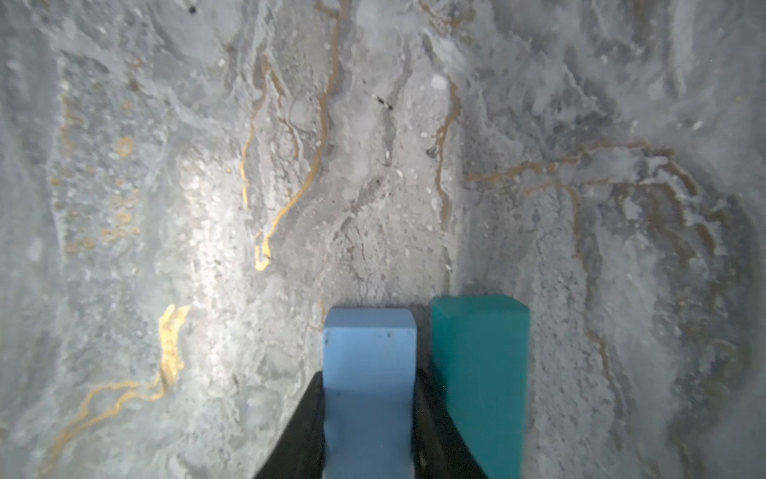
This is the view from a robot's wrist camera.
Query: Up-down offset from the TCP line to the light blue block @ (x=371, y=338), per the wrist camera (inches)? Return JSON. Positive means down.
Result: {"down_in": -1.1}
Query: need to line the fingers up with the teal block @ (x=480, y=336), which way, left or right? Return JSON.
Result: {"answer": "right"}
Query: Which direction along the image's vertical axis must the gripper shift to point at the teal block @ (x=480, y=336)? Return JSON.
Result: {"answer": "up"}
